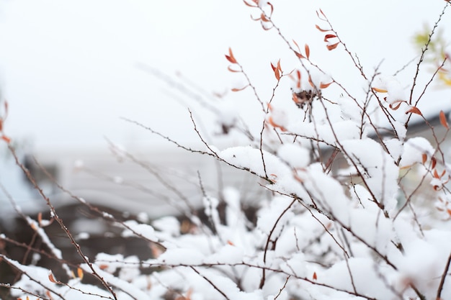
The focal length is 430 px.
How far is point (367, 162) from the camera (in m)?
0.576
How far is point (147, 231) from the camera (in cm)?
76.9
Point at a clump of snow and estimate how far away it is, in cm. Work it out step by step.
Position in the image: (416, 151)
Edge pixels: (399, 164), (428, 141)
Size in pixels = sqrt((428 - 399)^2 + (164 - 141)^2) = 37 px
Real size ≈ 6.0 cm
Distance from the camera = focal length * real size / size in pixels = 430 * 6.0 / 37 = 69.7 cm
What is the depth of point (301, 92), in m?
0.686
